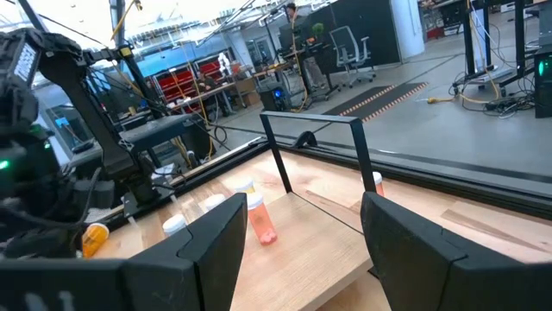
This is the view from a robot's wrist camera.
Measured sideways from the fingers, the position of the orange bottle @ column 257, row 212 is 4 cm to the left.
Moving straight along its axis, the tool tip reaches the level of the orange bottle @ column 257, row 212 after 21 cm.
